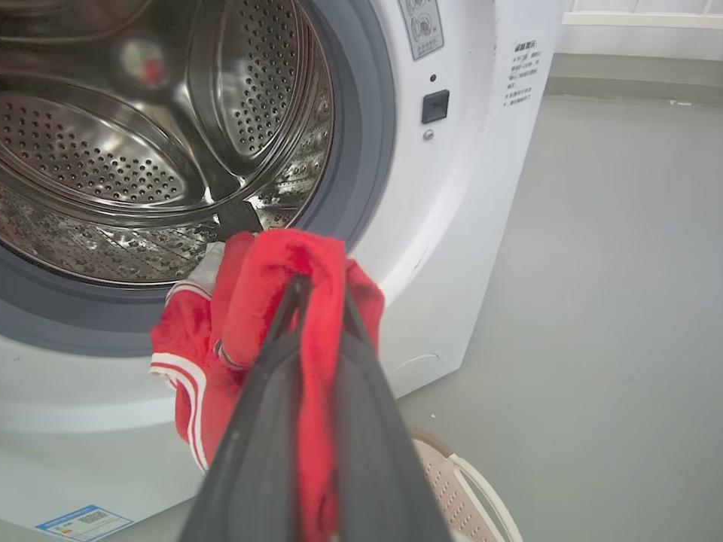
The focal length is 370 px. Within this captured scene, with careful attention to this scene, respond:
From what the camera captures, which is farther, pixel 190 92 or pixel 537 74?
pixel 190 92

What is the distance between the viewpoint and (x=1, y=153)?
0.47 m

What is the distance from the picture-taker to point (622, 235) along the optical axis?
889mm

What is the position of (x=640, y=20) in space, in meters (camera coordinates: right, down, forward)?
(1.169, -1.050, 1.582)

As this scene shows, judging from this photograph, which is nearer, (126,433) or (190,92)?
(126,433)

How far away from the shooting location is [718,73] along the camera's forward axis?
5.223 feet

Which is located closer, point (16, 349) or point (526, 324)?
point (16, 349)

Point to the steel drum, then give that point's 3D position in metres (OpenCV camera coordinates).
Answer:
(94, 150), at (-0.404, -0.183, 0.519)

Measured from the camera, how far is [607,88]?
151.0cm

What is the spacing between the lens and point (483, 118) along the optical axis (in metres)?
0.30

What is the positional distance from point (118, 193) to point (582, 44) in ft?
6.29

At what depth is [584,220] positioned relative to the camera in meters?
0.93

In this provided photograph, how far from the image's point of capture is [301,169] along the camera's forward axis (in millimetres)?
599

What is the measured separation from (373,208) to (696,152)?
4.104 feet

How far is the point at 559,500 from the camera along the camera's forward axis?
1.727ft

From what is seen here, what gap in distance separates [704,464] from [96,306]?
791 mm

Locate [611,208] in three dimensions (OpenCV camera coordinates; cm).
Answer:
(61.0, -15.4, 95.6)

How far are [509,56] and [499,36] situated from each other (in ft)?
0.06
